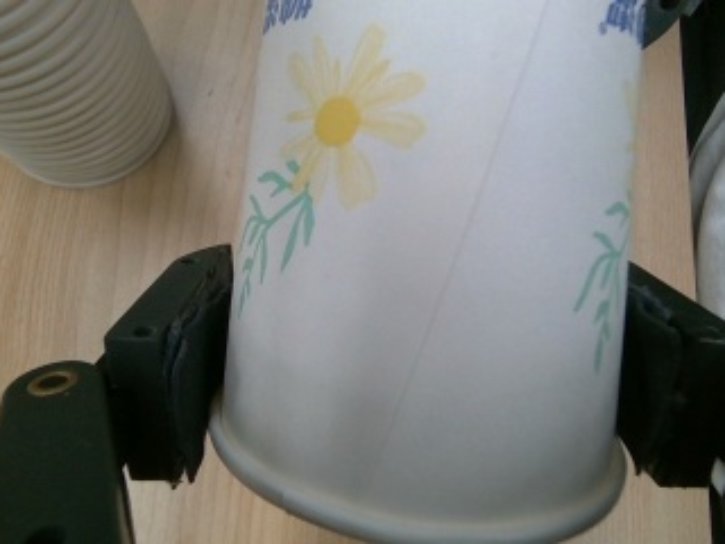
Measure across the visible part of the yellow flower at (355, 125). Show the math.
True size: about 1.9 cm
Edges: (349, 207), (362, 40)
Size in the image = sqrt((362 - 349)^2 + (207 - 40)^2) = 168 px
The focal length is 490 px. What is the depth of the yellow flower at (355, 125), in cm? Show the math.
Depth = focal length * true size / size in the image = 490 * 1.9 / 168 = 5.5 cm
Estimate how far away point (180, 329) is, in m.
0.070
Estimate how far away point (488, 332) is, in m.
0.055
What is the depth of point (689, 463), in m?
0.067
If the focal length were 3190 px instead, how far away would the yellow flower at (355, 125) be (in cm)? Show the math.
Depth = focal length * true size / size in the image = 3190 * 1.9 / 168 = 36.1 cm
